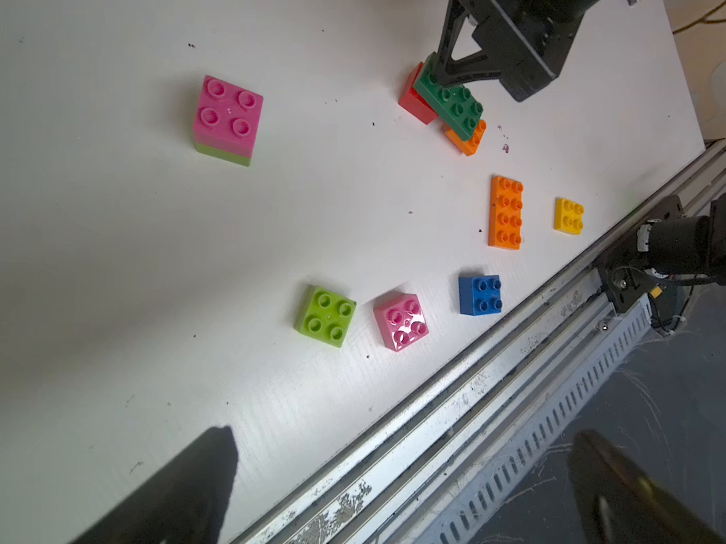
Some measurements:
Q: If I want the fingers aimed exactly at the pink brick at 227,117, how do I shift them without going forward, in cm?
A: 9.9 cm left, then 6.3 cm up.
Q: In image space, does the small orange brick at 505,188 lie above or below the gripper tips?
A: Above.
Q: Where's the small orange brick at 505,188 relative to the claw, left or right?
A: Right.
